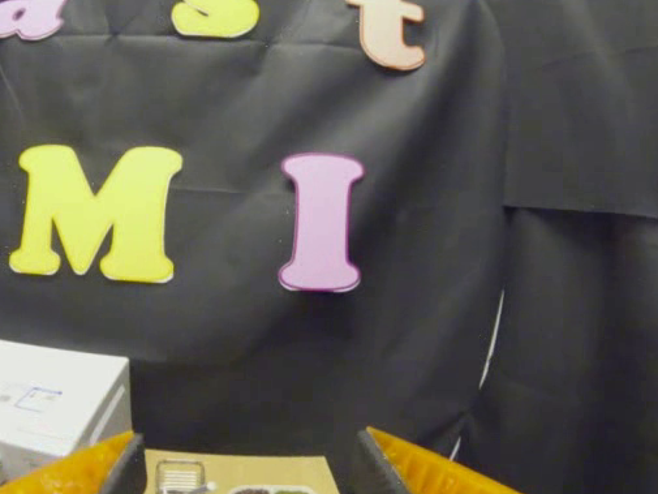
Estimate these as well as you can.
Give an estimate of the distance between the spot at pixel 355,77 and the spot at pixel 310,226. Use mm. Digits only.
390

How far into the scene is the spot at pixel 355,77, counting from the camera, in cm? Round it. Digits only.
85

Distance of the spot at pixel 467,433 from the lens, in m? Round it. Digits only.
0.92

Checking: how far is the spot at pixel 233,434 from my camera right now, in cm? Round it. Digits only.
82

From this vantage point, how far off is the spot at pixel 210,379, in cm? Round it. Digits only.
80

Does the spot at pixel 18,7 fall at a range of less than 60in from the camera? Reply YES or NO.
YES

